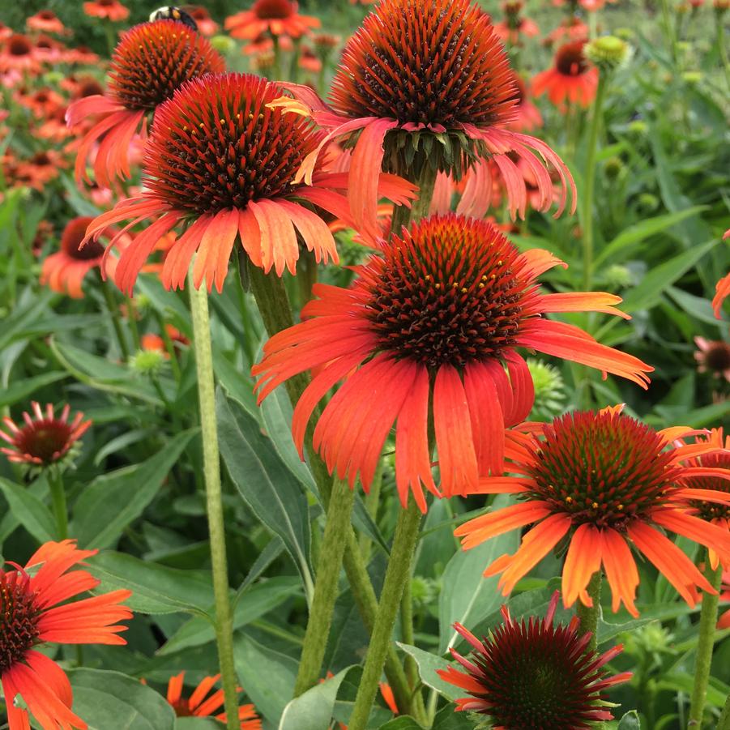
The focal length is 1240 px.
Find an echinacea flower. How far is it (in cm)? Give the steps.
Pixel: (430, 353)
Endpoints: (258, 399), (618, 298)
Size in the image = sqrt((618 - 258)^2 + (399 - 298)^2) = 374 px
Real size ≈ 8.4 cm
Distance from the camera = focal length * real size / size in the image = 1240 * 8.4 / 374 = 27.9 cm
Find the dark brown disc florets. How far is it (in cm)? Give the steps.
Pixel: (225, 145)
Endpoints: (144, 164), (306, 124)
Size in the image = sqrt((306 - 144)^2 + (164 - 124)^2) = 167 px
Real size ≈ 4.1 cm
Distance from the camera = focal length * real size / size in the image = 1240 * 4.1 / 167 = 30.4 cm
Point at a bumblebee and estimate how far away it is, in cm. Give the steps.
Pixel: (173, 15)
Endpoints: (151, 13), (197, 23)
Size in the image = sqrt((197 - 151)^2 + (23 - 13)^2) = 47 px
Real size ≈ 1.6 cm
Distance from the camera = focal length * real size / size in the image = 1240 * 1.6 / 47 = 42.2 cm
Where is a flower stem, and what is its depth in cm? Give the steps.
Pixel: (214, 496)
Endpoints: (191, 269), (233, 729)
Size in the image = sqrt((233 - 191)^2 + (729 - 269)^2) = 462 px
Real size ≈ 12.6 cm
Distance from the camera = focal length * real size / size in the image = 1240 * 12.6 / 462 = 33.8 cm
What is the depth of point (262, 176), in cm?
30.0
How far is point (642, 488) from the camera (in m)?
0.276
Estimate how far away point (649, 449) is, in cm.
28.3
